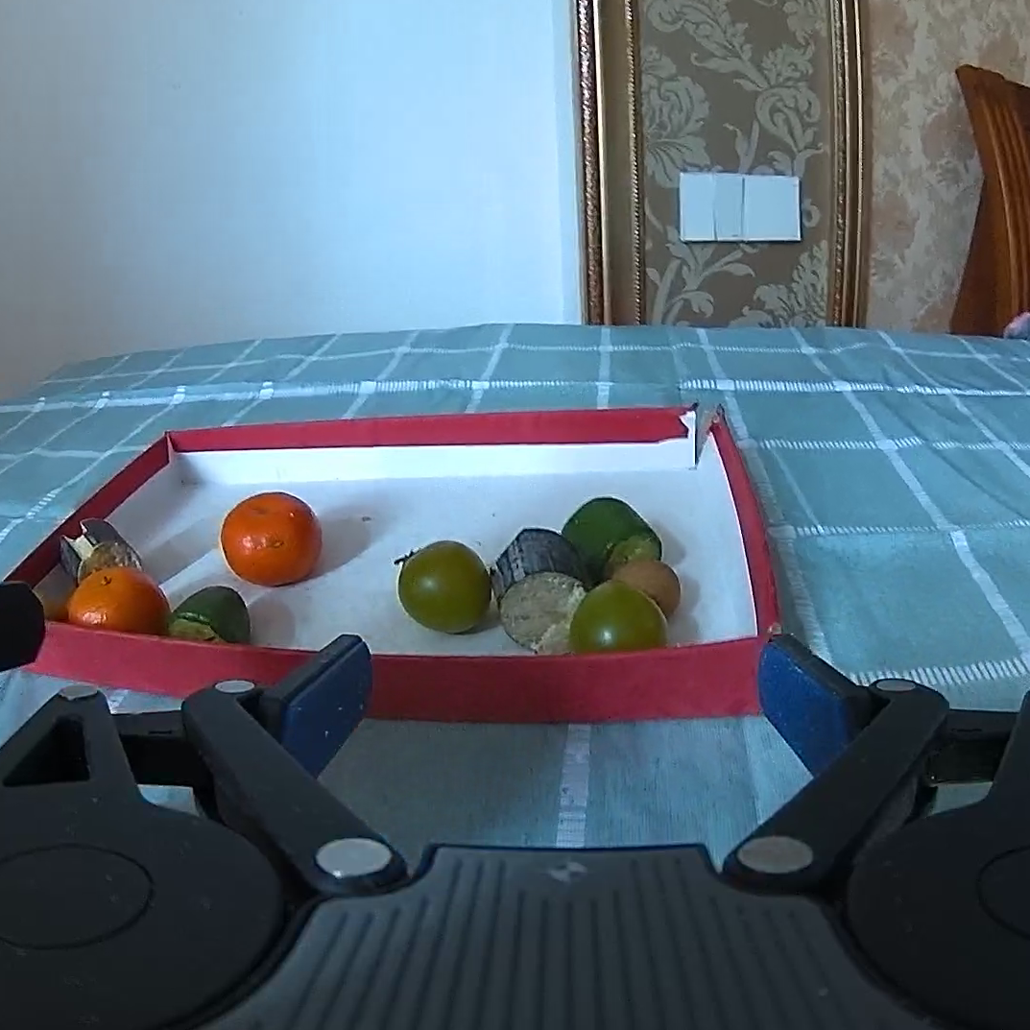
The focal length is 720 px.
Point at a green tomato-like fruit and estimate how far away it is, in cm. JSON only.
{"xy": [442, 582], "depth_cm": 25.6}
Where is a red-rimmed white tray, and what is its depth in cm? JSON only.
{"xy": [389, 487], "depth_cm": 37.3}
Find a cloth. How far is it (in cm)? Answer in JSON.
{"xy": [959, 538], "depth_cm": 30.9}
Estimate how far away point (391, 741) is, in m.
0.217
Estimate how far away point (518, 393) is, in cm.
50.9
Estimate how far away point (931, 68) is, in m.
0.874
